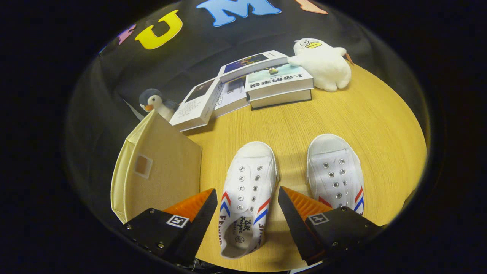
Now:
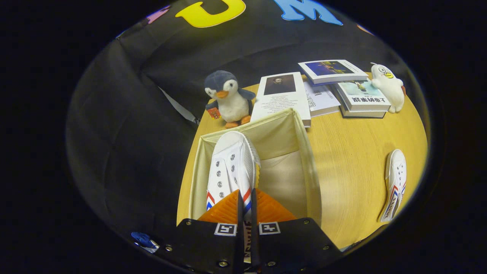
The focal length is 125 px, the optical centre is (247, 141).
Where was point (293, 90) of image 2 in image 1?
[205, 93]
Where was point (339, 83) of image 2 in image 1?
[248, 74]
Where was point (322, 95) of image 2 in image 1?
[233, 92]
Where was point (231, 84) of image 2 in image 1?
[153, 99]
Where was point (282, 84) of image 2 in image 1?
[201, 90]
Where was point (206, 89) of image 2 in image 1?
[140, 104]
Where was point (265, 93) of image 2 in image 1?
[186, 100]
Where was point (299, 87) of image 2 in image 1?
[210, 89]
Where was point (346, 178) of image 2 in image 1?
hidden
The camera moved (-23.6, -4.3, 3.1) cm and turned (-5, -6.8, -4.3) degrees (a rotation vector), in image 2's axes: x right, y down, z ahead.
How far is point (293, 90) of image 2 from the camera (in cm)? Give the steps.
Same point in image 1: (205, 93)
Lens distortion: too large to triangulate
Depth by eye ~ 35.0 cm
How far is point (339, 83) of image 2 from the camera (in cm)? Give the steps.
Same point in image 1: (248, 74)
Lens distortion: too large to triangulate
Depth by eye ~ 27.8 cm
